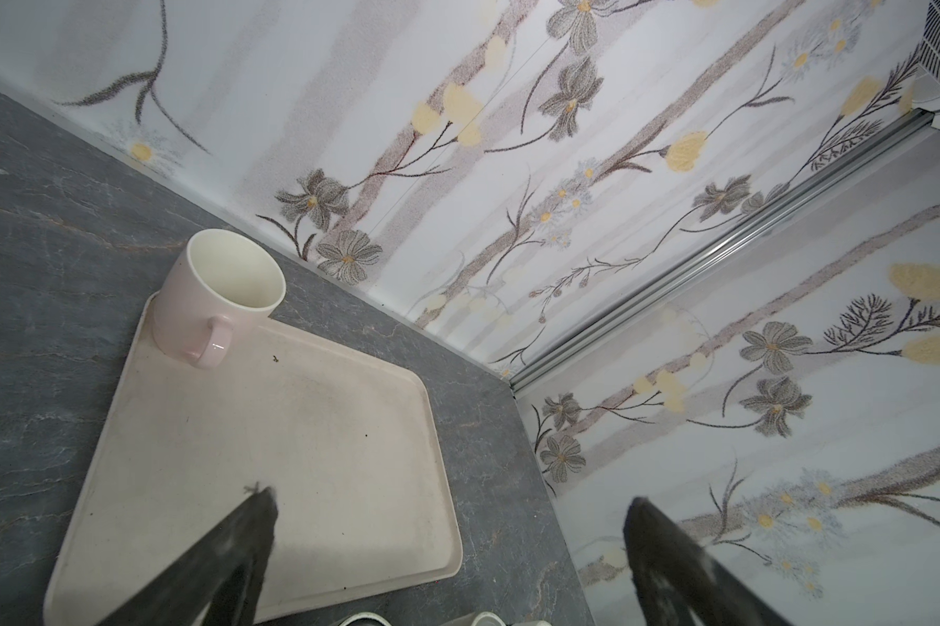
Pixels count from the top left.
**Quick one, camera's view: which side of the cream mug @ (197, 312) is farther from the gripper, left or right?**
left

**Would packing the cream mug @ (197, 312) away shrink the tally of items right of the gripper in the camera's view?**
no

